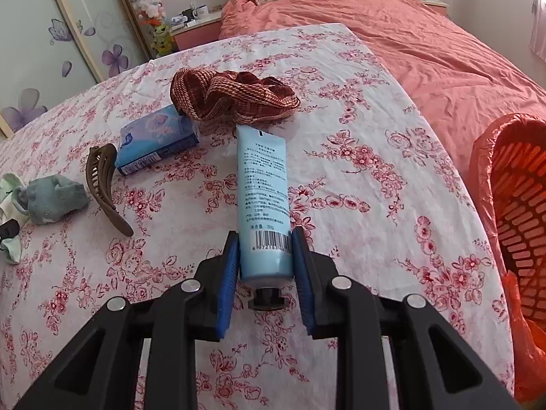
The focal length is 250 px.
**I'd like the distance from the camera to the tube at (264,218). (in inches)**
It's roughly 4.5 inches from the lens.

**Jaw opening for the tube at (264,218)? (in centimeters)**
I'd say 2.5 centimeters.

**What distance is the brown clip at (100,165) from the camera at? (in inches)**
The camera is 6.6 inches from the brown clip at (100,165).

